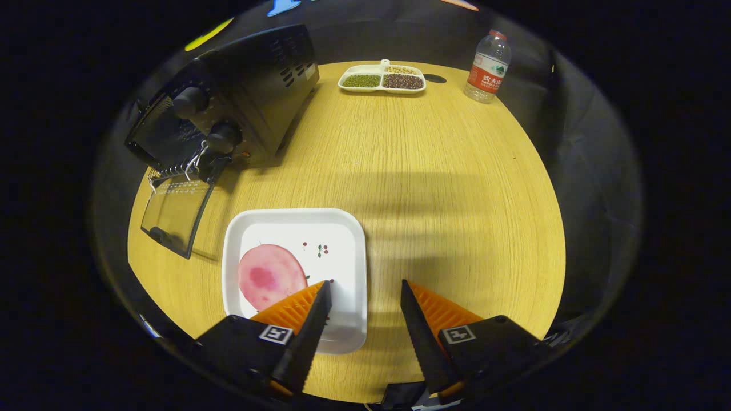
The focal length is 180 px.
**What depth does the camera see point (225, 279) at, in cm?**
13.1

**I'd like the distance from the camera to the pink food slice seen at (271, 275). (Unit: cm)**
14.2

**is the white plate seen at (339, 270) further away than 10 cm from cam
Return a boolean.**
True

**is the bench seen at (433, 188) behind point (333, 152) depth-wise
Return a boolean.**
False

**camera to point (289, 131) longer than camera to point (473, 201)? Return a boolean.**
True

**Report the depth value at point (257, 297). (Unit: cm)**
13.1

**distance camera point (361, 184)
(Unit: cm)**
17.9

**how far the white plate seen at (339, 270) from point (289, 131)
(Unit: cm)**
23.1

